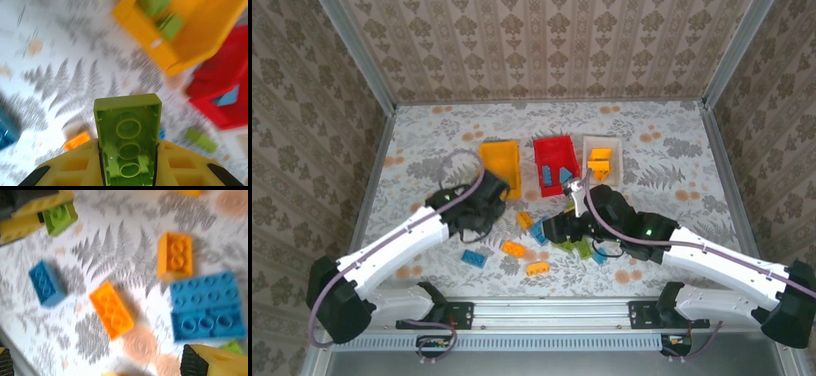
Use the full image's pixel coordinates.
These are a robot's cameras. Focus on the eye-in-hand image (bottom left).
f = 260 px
Measured sideways from the fingers, the position of the wide blue brick @ (206, 304) is 109 mm to the right.
Depth-wise, along the approach, the wide blue brick @ (206, 304) lies in front of the fingers by 140 mm.
Only counting the approach direction, the small blue brick @ (46, 283) is forward of the fingertip plane by 251 mm.
